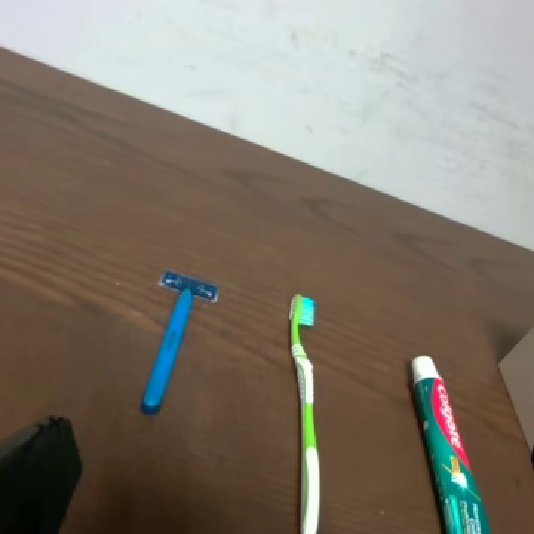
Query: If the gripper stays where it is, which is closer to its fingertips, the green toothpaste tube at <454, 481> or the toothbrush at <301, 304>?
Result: green toothpaste tube
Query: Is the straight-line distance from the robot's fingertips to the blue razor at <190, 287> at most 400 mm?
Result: yes
